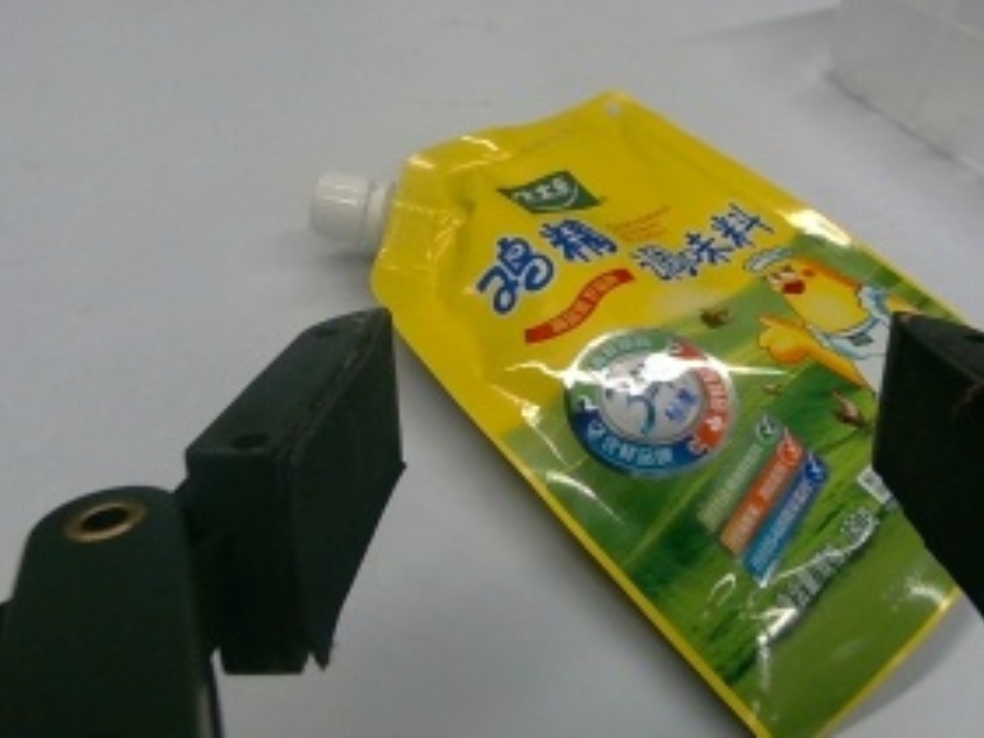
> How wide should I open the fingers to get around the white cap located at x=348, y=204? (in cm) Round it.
2 centimeters
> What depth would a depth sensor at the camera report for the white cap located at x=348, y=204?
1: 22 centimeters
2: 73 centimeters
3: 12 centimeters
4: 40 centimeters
1: 22 centimeters
